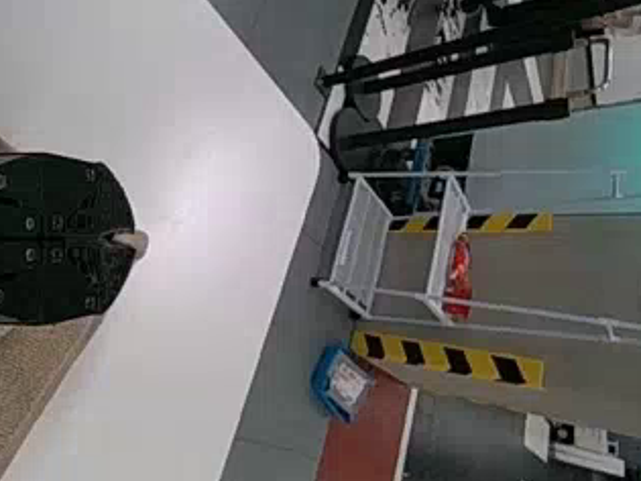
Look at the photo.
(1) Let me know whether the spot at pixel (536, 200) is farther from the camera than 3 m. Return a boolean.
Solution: False
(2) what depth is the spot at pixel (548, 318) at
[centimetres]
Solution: About 172.4 cm
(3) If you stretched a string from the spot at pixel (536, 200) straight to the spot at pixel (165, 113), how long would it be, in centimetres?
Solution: About 198.1 cm
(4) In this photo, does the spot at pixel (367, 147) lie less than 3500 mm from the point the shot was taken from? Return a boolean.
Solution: True
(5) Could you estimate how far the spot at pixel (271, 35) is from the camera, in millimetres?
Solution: About 1676 mm
